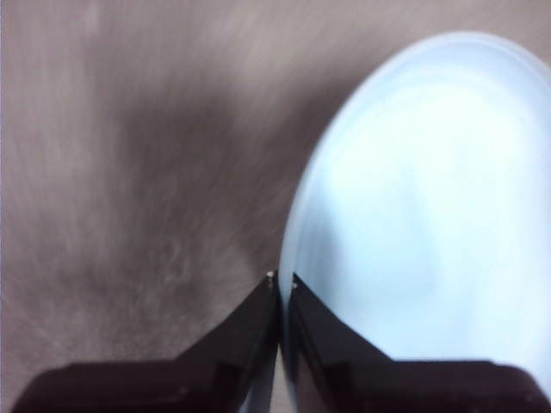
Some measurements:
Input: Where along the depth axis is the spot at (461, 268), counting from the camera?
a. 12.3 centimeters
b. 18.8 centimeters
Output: b
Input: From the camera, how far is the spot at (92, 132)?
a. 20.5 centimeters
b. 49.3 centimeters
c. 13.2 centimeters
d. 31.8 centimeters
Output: a
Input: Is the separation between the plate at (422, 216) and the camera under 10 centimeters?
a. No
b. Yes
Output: a
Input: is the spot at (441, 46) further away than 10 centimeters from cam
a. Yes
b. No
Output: a
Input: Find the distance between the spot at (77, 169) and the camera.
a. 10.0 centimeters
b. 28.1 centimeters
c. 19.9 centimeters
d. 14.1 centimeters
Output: c
